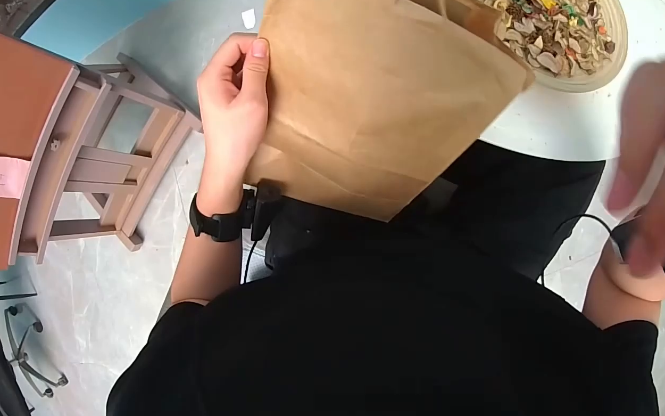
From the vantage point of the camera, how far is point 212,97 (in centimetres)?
25.3

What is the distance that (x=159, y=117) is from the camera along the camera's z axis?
898mm

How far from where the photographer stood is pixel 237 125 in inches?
10.23

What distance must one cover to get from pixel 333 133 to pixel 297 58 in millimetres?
76

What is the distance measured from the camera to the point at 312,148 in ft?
1.040

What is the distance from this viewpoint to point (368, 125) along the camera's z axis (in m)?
0.270

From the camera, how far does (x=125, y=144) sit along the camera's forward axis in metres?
1.197

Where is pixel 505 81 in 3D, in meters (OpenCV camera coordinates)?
(0.124, -0.092, 0.200)

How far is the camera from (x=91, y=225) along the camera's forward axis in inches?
38.84

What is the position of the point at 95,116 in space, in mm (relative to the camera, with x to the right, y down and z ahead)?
(-906, -339, 963)

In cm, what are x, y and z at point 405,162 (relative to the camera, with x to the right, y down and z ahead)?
(6.8, -4.3, 30.0)

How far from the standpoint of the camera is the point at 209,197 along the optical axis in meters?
0.302

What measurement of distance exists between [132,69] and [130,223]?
60.4 cm

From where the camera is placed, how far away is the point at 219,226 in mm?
324
